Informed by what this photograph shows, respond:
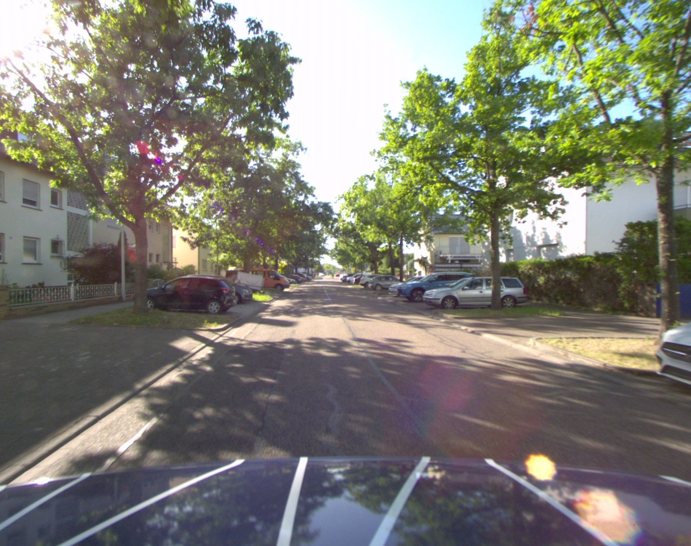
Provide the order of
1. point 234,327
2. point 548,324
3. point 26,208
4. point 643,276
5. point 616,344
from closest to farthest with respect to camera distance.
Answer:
point 616,344, point 234,327, point 548,324, point 643,276, point 26,208

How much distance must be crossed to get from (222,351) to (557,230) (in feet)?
68.1

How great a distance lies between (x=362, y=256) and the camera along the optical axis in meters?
48.7

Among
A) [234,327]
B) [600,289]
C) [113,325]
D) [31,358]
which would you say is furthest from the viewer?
[600,289]

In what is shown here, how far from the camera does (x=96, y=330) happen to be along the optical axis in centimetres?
934

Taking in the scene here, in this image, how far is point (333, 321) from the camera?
1256 cm

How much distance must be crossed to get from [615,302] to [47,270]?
25.3 metres

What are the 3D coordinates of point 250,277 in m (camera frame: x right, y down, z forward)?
(-7.77, 0.33, 28.07)

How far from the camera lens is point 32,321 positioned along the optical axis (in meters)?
10.0

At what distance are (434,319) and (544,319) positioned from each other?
11.8ft

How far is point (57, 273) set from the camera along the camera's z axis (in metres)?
17.9

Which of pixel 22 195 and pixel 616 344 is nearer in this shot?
pixel 616 344

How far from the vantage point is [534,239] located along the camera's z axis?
24.2 meters

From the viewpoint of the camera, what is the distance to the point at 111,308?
14120 mm

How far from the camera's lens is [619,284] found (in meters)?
14.6

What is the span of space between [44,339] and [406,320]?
36.9ft

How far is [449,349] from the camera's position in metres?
8.73

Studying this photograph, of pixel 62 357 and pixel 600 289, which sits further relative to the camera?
pixel 600 289

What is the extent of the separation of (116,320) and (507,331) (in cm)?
1181

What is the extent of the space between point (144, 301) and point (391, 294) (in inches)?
685

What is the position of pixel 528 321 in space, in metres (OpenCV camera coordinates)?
(6.18, 1.68, 13.30)

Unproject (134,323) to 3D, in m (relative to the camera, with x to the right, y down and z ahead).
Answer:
(-6.42, 1.52, 10.20)
